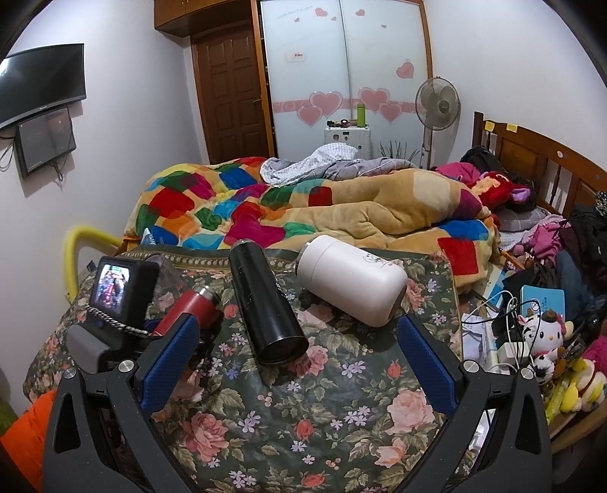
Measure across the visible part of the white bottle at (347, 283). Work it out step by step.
Actual span ≈ 7.7 cm
Endpoints: (336, 306), (364, 250)
Span in pixels = √((364 − 336)² + (306 − 250)²) = 63 px
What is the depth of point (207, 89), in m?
2.123
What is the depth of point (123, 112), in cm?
117.9
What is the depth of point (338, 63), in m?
1.495
